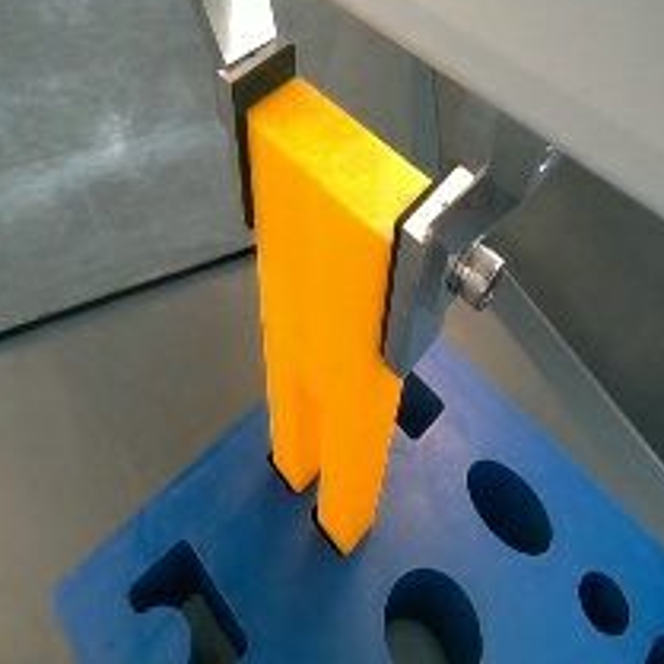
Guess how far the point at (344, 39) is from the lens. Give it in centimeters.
43.6
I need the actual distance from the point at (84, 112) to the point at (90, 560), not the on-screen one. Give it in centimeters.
25.3
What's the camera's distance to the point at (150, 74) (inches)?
14.7
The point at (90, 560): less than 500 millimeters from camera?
Yes
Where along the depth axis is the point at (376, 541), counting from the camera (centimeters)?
23.4
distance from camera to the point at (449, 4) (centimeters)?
7.6
